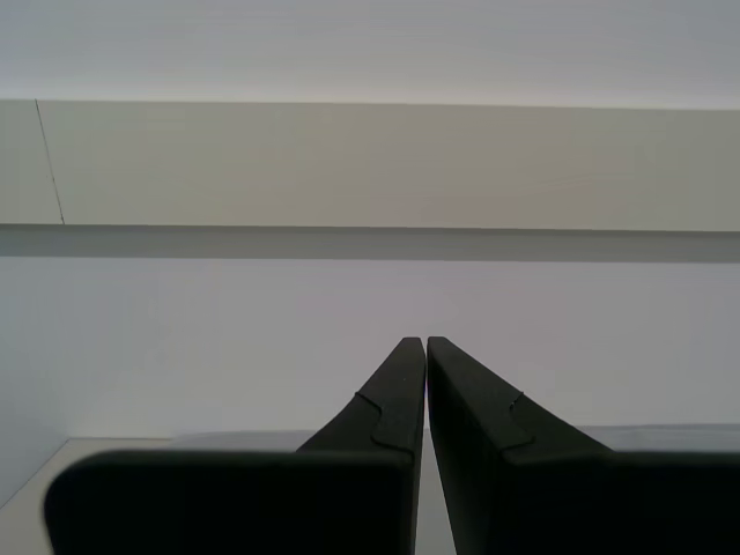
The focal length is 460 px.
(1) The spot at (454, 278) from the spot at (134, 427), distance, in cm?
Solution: 46.1 centimetres
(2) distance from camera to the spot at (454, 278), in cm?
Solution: 54.0 centimetres
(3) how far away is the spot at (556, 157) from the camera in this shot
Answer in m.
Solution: 0.451 metres
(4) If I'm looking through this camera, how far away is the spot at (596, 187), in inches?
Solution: 18.2 inches
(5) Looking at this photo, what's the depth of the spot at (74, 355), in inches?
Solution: 22.1 inches
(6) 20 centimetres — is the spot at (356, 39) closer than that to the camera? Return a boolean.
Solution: false
